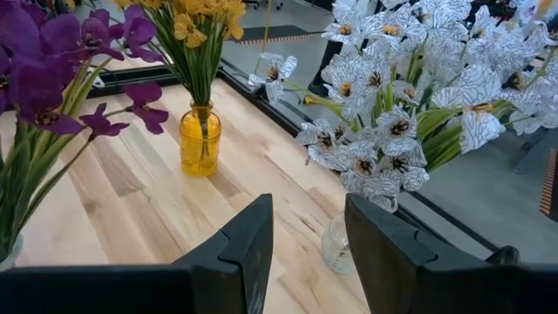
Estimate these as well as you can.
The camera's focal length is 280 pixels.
The lateral move that lines the hand up with the purple petal at 18,42 is 0.15 metres to the left.
The lateral move that lines the hand up with the yellow vase is 0.14 metres to the left.
Along where the gripper points, the separation between its tips and the yellow vase is 0.34 metres.
In the pointing direction, the distance still to close between the jaws and the purple petal at 18,42 is 0.06 metres.
The end-effector-frame vertical offset from the gripper line to the purple petal at 18,42 comes out to 0.06 metres up.
